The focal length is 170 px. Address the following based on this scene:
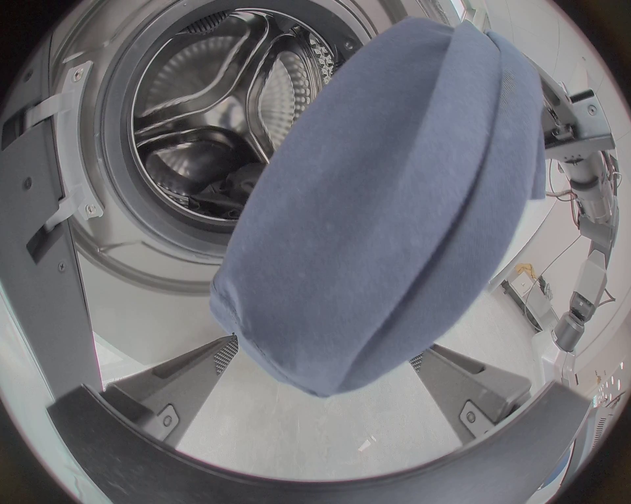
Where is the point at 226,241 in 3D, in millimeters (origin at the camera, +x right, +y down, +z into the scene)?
(-123, -14, 220)

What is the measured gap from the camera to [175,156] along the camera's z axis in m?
0.286

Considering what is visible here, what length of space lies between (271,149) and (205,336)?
0.492 meters

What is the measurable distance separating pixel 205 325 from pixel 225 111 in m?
0.450

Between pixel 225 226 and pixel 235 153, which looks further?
pixel 235 153

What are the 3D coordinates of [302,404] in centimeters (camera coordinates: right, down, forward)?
(-3.1, 38.0, 33.3)

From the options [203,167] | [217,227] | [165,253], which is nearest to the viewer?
[165,253]

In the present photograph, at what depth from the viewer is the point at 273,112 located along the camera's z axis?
343 mm

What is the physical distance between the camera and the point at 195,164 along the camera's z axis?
0.326 m

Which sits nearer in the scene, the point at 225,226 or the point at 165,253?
the point at 165,253

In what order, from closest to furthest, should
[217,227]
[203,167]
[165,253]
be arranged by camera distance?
[165,253] < [217,227] < [203,167]

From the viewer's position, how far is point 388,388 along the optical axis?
1.355 feet

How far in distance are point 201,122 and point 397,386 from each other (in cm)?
89.2

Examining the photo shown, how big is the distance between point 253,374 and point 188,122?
0.599m

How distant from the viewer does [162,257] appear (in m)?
0.155

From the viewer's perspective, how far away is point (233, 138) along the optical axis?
0.337 meters

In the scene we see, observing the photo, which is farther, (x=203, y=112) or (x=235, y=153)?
(x=235, y=153)

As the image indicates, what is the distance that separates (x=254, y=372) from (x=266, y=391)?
0.186 feet

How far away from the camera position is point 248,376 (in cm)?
34.4

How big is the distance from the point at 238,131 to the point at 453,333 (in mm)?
1206

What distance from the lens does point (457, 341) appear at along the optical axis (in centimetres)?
64.5

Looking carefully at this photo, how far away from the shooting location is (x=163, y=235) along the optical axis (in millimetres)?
138

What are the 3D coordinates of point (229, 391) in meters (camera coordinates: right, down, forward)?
(-0.201, 0.330, 0.301)
